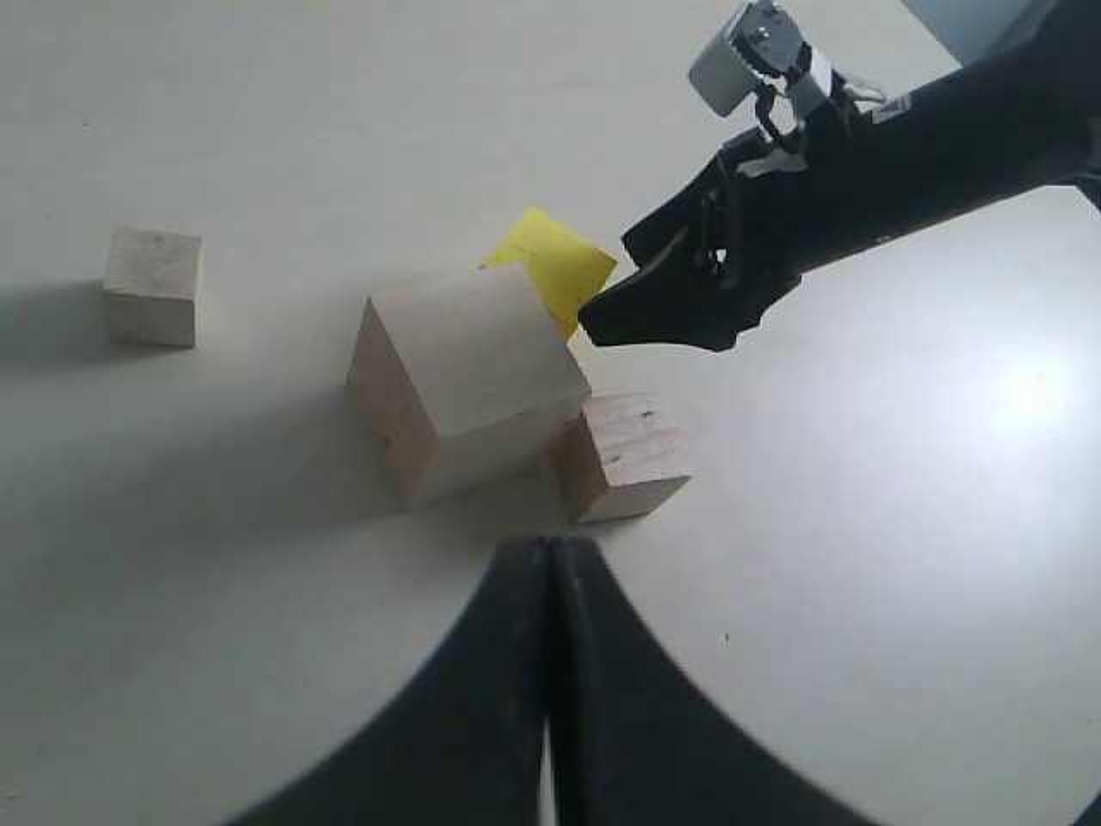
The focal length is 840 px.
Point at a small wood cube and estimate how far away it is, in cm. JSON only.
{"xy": [155, 267], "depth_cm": 39.6}
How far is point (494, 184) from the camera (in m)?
0.554
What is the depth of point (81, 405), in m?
0.389
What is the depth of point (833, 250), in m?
0.351
